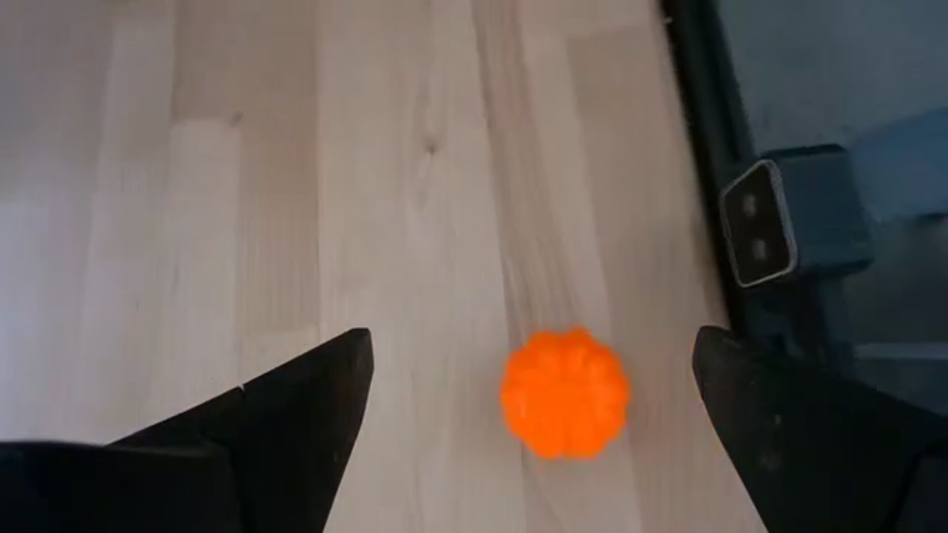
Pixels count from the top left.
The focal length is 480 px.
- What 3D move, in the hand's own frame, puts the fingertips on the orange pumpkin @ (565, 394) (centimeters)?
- Right 2.2 centimeters, down 4.9 centimeters, forward 5.6 centimeters
